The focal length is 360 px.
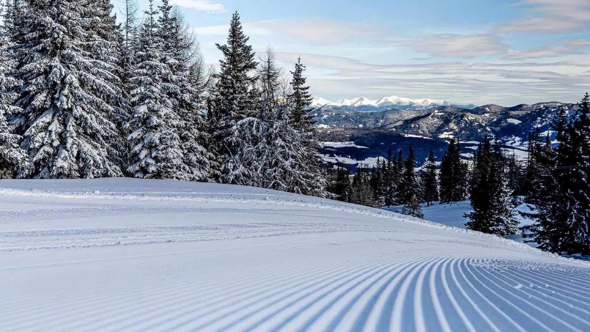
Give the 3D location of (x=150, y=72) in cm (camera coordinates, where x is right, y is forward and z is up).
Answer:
(-867, 2186, 562)

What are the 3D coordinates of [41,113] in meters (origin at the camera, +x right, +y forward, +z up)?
(-13.65, 19.67, 2.85)

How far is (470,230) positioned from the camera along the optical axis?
20.0m

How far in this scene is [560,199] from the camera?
25.5m

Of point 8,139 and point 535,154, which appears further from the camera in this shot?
point 535,154

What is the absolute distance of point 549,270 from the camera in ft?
25.9

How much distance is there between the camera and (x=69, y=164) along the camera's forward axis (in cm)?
1928

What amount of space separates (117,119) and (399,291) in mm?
23253

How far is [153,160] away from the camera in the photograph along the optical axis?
21719 millimetres

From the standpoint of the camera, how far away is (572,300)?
13.1 feet

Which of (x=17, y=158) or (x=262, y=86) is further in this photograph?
(x=262, y=86)

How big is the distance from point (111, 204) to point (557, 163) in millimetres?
28876

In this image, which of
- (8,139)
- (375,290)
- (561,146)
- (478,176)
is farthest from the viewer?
(478,176)

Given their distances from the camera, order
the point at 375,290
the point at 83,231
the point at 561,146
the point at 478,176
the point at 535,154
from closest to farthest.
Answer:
the point at 375,290
the point at 83,231
the point at 561,146
the point at 535,154
the point at 478,176

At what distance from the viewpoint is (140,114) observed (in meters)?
21.2

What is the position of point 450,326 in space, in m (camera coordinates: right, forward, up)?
(1.42, 3.32, -1.46)

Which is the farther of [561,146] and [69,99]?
[561,146]

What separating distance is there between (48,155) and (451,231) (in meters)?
21.4

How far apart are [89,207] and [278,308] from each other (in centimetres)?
1011

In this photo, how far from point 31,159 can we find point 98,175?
3.21 metres

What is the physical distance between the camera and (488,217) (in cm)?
3866

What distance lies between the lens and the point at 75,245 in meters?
7.11

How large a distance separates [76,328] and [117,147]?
2310cm
